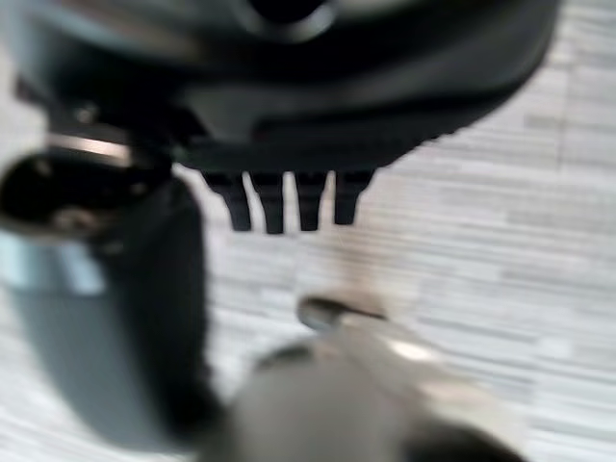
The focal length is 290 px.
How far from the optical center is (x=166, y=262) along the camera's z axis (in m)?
0.06

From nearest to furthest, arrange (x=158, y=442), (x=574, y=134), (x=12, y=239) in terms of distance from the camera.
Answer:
(x=12, y=239) < (x=158, y=442) < (x=574, y=134)

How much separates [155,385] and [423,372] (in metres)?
0.23

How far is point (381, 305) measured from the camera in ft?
1.93

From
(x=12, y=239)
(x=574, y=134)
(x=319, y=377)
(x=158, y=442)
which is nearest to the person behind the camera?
(x=12, y=239)

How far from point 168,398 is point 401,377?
0.19 metres

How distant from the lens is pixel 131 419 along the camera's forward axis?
80 millimetres

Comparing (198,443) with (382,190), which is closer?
(198,443)

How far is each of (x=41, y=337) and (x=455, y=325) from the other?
632 millimetres

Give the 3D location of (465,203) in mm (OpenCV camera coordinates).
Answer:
(288, -68, 530)

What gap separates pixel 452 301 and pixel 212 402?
55.1cm

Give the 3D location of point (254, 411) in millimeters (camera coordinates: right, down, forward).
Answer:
(-27, 86, 147)

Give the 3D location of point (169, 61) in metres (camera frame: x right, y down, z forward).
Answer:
(-0.020, -0.026, 0.043)

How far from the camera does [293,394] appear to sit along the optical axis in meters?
0.16

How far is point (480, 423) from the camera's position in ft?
0.76

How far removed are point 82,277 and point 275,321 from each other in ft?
2.03

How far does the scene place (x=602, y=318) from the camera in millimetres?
511

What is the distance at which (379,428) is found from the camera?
15.5 centimetres

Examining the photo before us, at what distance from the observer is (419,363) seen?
267mm

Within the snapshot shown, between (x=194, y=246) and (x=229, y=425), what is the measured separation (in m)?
0.11

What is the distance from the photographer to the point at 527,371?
0.55 metres

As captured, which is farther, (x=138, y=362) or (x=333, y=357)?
(x=333, y=357)

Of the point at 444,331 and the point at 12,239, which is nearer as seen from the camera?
the point at 12,239
